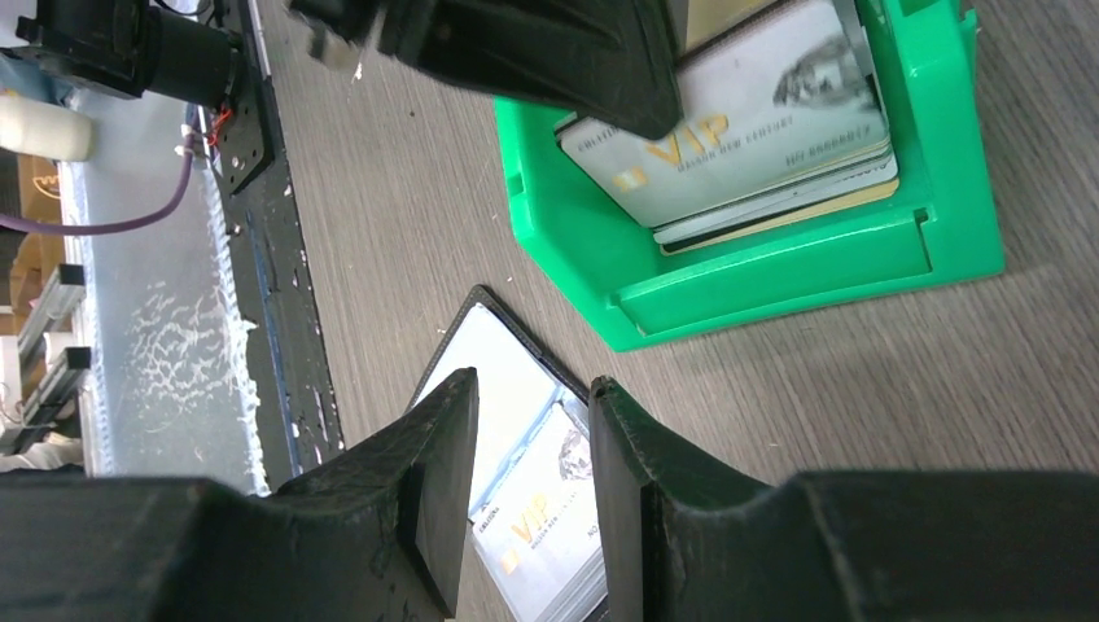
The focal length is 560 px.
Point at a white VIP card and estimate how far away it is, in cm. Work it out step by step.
Position in the image: (780, 103)
Edges: (595, 182), (857, 62)
Size in the image = √((857 - 595)² + (182 - 62)²) = 288 px
True size ≈ 8.2 cm
Distance from the camera = focal length × true size / size in the image = 560 × 8.2 / 288 = 15.9 cm
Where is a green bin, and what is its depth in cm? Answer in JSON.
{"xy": [910, 242], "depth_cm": 14.7}
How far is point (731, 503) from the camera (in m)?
0.041
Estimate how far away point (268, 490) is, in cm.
42.6
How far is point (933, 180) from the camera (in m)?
0.131
